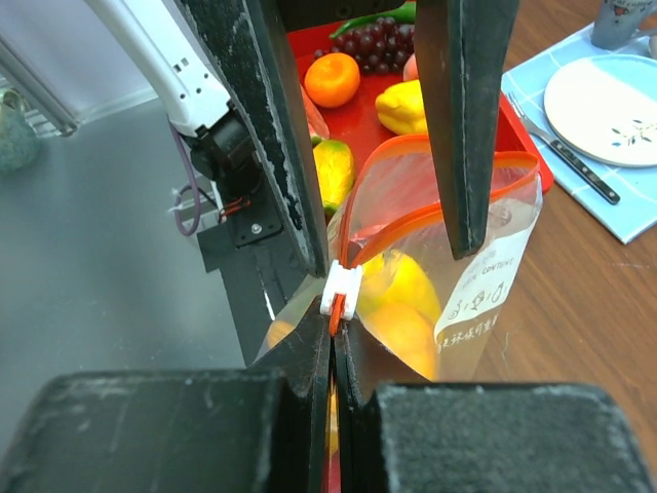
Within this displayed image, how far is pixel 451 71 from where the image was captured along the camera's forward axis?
0.264ft

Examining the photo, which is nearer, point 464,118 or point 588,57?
point 464,118

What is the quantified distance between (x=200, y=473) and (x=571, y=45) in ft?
2.619

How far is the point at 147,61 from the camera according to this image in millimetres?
390

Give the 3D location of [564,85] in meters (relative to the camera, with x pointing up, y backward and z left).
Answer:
(0.248, -0.592, -0.337)

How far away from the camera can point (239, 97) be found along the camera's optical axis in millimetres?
83

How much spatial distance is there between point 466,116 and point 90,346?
1.865 feet

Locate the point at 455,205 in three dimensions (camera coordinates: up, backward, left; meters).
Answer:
(0.011, -0.096, -0.028)

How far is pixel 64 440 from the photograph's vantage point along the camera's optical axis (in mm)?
30

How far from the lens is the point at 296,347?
0.093 metres

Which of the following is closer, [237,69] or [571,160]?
[237,69]

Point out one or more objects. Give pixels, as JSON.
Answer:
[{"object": "zipper", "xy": [395, 143]}]

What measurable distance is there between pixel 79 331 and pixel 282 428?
594mm

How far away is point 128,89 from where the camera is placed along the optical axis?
71.4cm

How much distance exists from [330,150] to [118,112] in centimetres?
43.2

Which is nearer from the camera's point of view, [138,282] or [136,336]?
[136,336]

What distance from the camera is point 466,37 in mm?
77

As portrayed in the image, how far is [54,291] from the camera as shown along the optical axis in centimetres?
55.8
